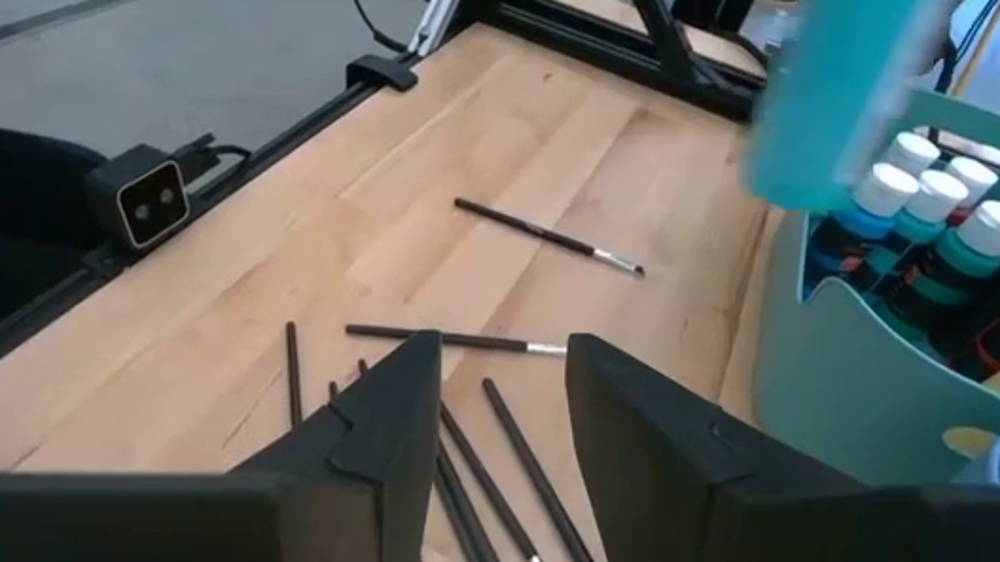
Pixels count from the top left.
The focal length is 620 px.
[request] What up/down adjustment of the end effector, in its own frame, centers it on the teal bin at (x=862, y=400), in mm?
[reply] down by 100
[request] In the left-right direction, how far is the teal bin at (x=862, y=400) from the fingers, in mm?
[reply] right by 168
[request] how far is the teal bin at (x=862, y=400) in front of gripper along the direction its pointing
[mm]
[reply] 134
